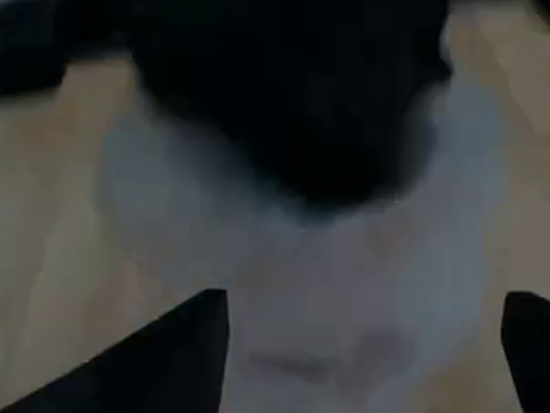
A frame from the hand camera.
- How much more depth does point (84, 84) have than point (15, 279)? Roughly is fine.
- 0.10 m
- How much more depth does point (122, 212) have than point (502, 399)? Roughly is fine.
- 0.09 m
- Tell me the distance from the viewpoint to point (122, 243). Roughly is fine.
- 0.29 m
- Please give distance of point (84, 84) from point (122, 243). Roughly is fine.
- 0.14 m
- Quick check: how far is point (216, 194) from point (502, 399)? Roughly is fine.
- 0.17 m
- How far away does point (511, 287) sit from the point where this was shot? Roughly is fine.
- 0.25 m
